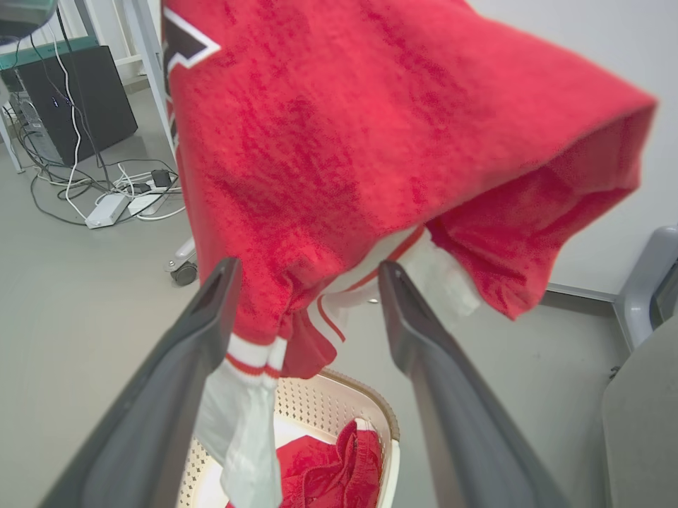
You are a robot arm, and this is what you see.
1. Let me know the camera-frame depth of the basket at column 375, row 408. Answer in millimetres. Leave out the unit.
451
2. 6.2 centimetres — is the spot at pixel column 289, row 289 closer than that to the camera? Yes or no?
no
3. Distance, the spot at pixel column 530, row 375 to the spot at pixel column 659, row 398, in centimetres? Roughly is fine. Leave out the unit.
30
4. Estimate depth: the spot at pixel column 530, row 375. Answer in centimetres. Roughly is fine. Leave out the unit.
64
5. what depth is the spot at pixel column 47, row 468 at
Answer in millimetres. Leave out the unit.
517
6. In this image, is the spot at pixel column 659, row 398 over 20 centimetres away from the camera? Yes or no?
yes
